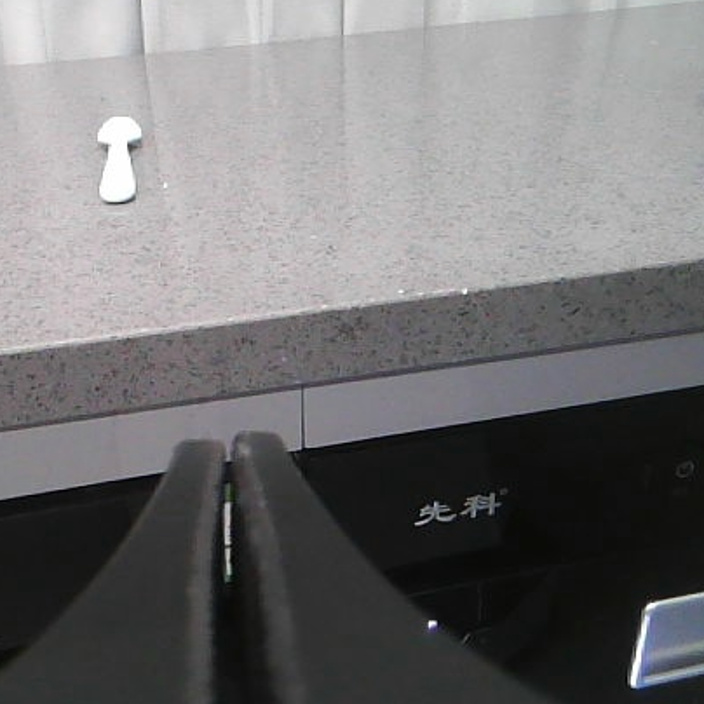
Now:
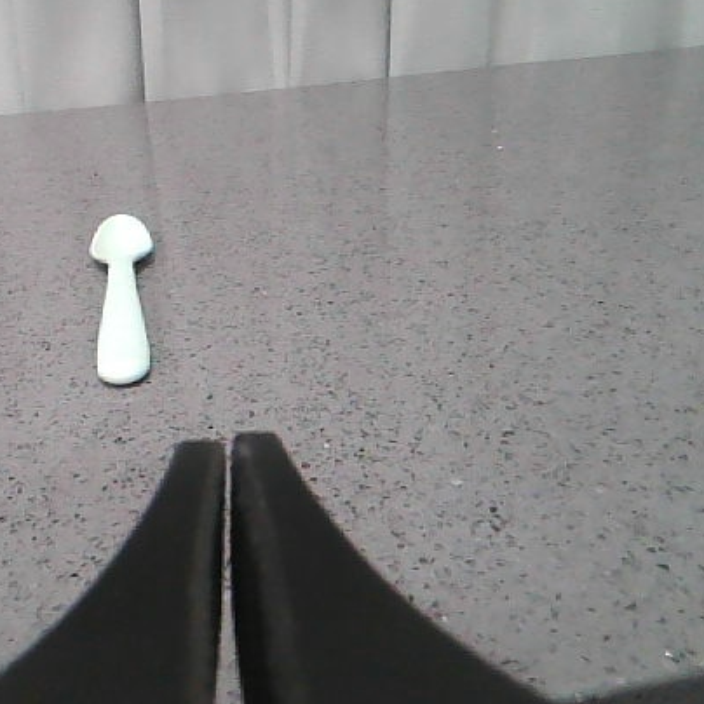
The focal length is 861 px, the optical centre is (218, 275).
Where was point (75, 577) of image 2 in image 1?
[87, 275]
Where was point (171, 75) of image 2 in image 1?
[165, 33]
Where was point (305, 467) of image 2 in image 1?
[226, 234]
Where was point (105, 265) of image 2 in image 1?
[107, 146]
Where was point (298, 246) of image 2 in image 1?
[246, 137]
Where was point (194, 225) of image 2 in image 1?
[173, 127]
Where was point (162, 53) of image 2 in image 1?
[158, 15]
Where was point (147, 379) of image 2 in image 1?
[133, 200]
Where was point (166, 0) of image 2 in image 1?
out of view
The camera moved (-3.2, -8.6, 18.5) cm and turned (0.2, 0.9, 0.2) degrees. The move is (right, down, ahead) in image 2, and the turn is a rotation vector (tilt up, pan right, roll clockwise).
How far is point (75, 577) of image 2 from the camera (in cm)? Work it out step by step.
Same point in image 1: (87, 275)
Lens distortion: small
With the camera's turn undone = (87, 275) rotated by (-0.2, -0.9, -0.2) degrees = (73, 278)
Disparity in y = 278 - 577 = -299 px
Pixels from centre = 278 - 275 = 3 px
Depth = (focal length * move down - pixels from centre * move ahead) / disparity = (861 * (-8.6) - 3 * 18.5) / (-299) = (-7404.6 - 55.5) / (-299) = -7460.1 / (-299) = 25.0 cm
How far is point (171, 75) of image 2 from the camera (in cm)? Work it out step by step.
Same point in image 1: (165, 33)
Lens distortion: small
With the camera's turn undone = (165, 33) rotated by (-0.2, -0.9, -0.2) degrees = (151, 36)
Disparity in y = 36 - 75 = -39 px
Pixels from centre = 36 - 275 = -239 px
Depth = (focal length * move down - pixels from centre * move ahead) / disparity = (861 * (-8.6) - (-239) * 18.5) / (-39) = (-7404.6 - (-4421.5)) / (-39) = -2983.1 / (-39) = 76.5 cm
